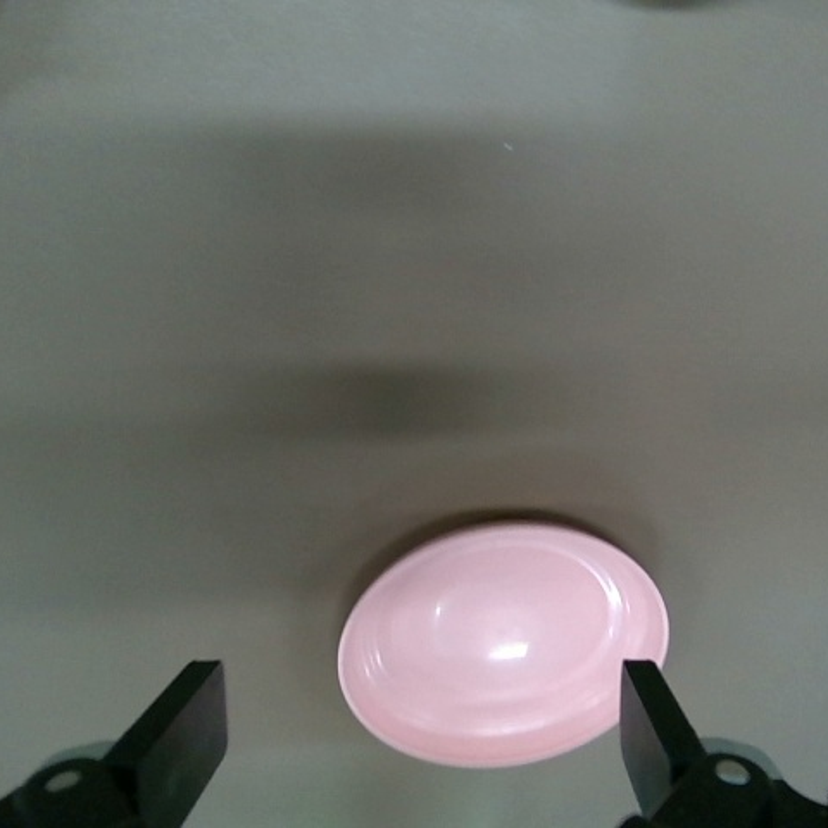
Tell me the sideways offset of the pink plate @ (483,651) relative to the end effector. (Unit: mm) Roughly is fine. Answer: right 20
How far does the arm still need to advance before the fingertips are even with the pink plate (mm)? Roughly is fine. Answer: 251
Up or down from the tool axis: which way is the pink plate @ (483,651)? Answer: down
